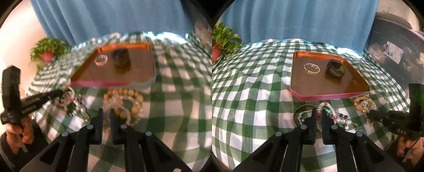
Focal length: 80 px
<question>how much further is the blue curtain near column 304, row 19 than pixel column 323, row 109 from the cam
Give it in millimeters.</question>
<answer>264</answer>
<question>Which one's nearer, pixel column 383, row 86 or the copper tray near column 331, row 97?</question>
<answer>copper tray near column 331, row 97</answer>
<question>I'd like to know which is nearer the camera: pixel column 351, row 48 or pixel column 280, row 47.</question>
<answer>pixel column 280, row 47</answer>
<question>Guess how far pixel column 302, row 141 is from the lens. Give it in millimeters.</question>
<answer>64</answer>
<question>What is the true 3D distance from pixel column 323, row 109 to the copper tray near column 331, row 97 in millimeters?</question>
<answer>77</answer>
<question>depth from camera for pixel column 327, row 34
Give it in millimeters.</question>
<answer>446</answer>
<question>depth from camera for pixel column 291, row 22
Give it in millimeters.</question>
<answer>377</answer>
